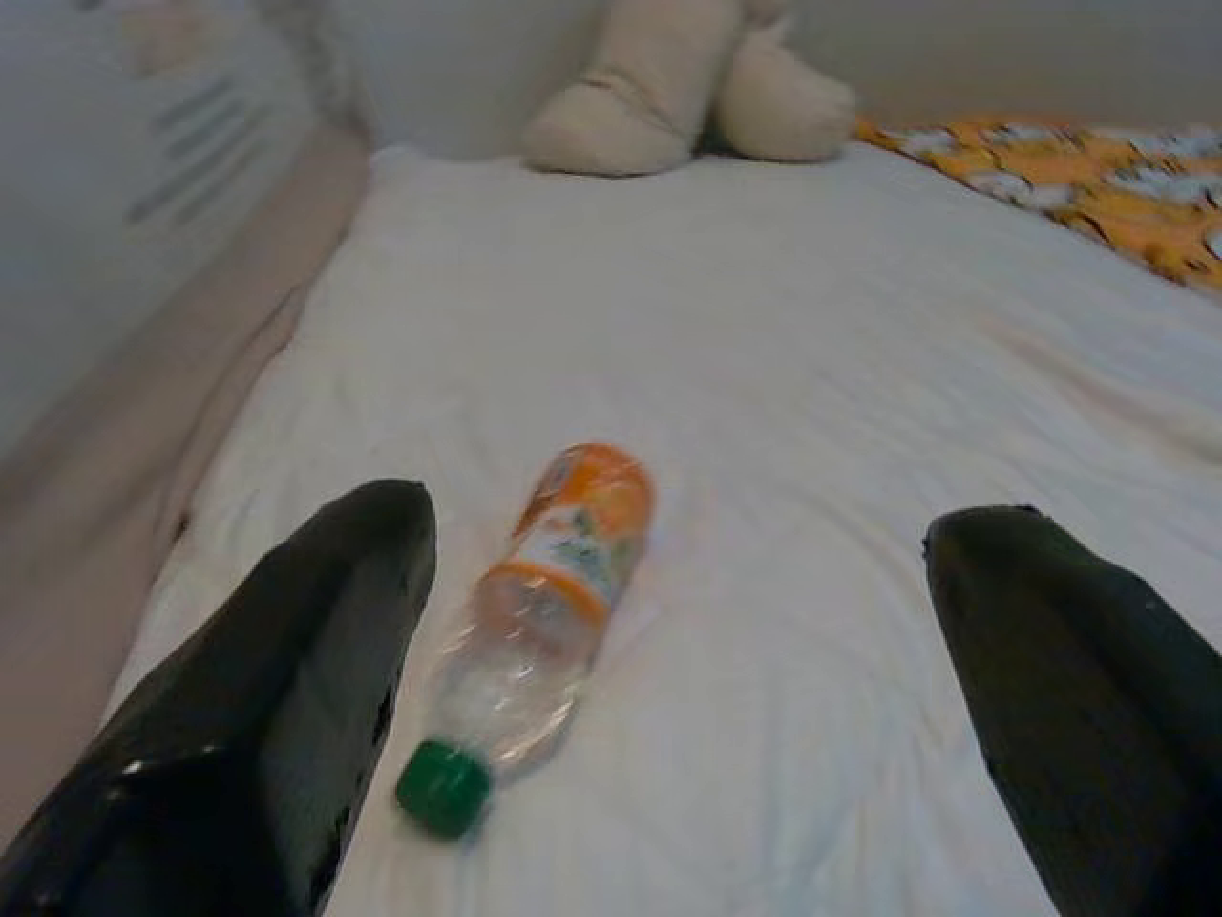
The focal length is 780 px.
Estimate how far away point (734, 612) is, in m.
0.359
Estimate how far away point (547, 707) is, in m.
0.308
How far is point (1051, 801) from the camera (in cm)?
7.6
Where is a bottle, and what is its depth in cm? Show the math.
Position in the image: (539, 633)
Endpoints: (439, 837), (616, 448)
Apparent span = √((616 − 439)² + (837 − 448)²) = 427 px
True span ≈ 18.3 cm
Depth = focal length × true span ÷ apparent span = 780 × 18.3 ÷ 427 = 33.4 cm
